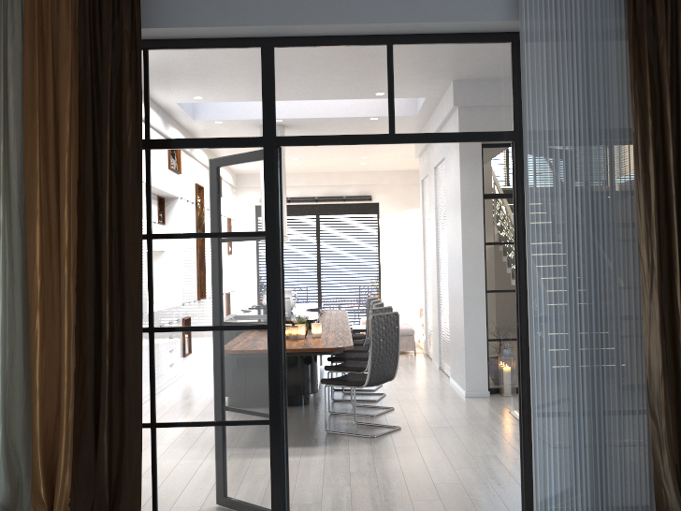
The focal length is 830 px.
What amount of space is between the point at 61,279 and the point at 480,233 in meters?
5.39

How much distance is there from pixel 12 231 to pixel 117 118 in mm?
795

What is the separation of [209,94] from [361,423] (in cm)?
381

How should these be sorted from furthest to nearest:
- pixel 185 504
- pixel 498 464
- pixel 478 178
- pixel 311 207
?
pixel 311 207 → pixel 478 178 → pixel 498 464 → pixel 185 504

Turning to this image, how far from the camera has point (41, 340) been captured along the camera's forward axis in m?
4.25

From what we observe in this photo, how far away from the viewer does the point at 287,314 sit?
8.62 meters

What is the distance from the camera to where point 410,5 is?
4383mm

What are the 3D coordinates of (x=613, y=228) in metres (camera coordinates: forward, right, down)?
(4.34, 1.43, -0.14)

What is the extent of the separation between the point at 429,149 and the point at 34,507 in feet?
27.3

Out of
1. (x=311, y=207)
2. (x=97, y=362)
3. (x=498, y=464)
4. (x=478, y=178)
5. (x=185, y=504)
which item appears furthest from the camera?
(x=311, y=207)

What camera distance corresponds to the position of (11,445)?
428 cm

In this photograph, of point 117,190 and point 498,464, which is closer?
point 117,190

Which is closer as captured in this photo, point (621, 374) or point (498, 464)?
point (621, 374)

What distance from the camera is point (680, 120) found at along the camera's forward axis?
4267 mm

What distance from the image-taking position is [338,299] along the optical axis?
17.3m

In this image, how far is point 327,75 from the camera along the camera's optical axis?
460cm

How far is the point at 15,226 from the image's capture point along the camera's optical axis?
14.1 feet

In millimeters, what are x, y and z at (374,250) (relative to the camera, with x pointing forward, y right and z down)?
(17313, 714, -108)

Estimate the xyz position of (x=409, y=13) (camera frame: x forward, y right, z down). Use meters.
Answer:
(4.38, 0.36, -1.28)

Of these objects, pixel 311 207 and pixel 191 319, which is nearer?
pixel 191 319

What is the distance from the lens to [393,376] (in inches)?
284

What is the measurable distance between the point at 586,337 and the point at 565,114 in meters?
1.17

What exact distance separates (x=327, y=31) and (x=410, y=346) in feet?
29.1
